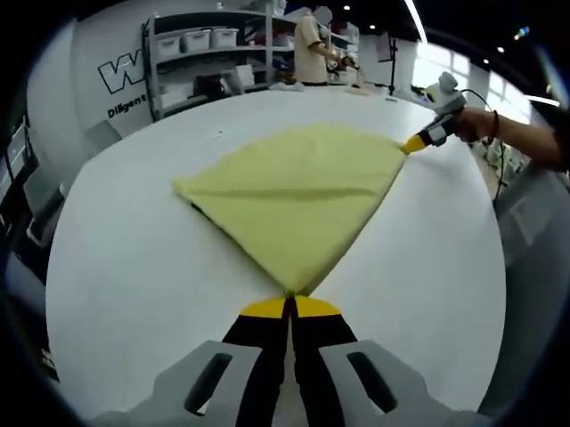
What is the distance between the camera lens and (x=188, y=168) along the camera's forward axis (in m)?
0.270

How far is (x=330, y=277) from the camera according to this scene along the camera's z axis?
0.139 metres

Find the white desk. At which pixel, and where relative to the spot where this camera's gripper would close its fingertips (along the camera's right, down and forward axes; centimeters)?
(134, 267), offset (-15.3, 0.4, 1.2)

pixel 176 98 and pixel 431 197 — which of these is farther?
pixel 176 98

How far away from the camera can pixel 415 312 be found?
0.356 feet

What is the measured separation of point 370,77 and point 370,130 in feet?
16.375

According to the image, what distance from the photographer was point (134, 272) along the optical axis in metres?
0.132

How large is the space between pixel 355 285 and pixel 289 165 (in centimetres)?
17.4

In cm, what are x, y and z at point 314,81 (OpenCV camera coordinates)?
(22.1, -114.7, 134.1)

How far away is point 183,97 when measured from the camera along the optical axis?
1457mm

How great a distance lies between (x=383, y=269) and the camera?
0.140 meters

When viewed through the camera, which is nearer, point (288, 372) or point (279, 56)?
point (288, 372)

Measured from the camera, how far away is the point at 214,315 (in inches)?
4.51

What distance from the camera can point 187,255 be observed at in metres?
0.152

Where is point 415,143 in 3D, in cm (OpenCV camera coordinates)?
(24.2, -13.4, 28.6)

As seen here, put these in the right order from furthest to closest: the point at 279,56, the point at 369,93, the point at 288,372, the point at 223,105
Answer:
the point at 279,56, the point at 369,93, the point at 223,105, the point at 288,372

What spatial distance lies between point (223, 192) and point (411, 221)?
0.215 metres

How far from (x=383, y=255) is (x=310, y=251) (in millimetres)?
66
